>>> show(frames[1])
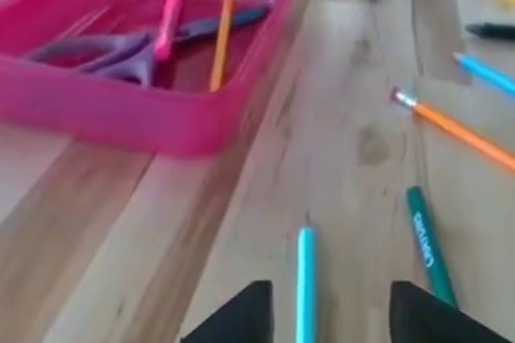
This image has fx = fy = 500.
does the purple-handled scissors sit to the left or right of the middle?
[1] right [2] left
[2]
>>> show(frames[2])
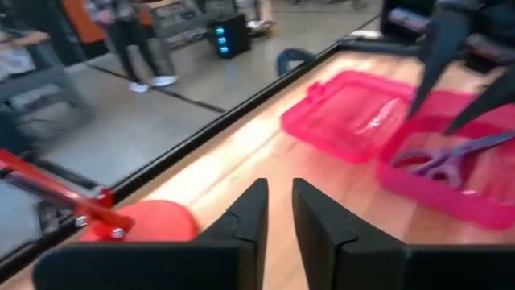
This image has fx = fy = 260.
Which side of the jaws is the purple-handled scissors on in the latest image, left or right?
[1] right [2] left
[1]
